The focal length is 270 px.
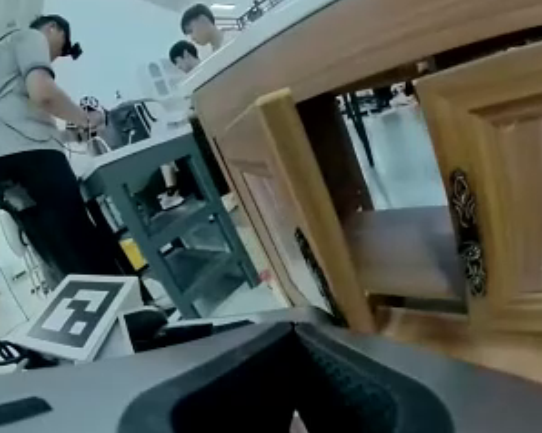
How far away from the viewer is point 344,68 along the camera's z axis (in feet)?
0.695

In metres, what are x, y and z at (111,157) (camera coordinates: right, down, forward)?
(-0.542, -0.191, 0.858)

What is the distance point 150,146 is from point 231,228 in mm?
476

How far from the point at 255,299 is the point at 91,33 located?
3.986 m

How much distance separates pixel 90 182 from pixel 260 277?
33.02 inches

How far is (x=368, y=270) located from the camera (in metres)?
0.388

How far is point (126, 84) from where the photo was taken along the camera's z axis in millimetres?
3298

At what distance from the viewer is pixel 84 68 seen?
9.064ft

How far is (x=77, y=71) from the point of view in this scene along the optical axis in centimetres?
266.7

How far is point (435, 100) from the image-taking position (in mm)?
177

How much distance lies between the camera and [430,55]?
0.164m

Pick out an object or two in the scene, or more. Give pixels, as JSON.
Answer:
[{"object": "bench", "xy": [191, 230]}]

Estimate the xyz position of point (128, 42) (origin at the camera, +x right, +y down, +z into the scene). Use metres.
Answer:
(-2.151, -2.480, 3.361)

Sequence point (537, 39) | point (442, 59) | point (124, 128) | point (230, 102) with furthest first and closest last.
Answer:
point (124, 128), point (230, 102), point (442, 59), point (537, 39)

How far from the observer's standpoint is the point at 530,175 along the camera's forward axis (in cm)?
16.2

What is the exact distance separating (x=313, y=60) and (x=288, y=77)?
3.4 centimetres

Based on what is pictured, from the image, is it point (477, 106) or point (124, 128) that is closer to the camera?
point (477, 106)
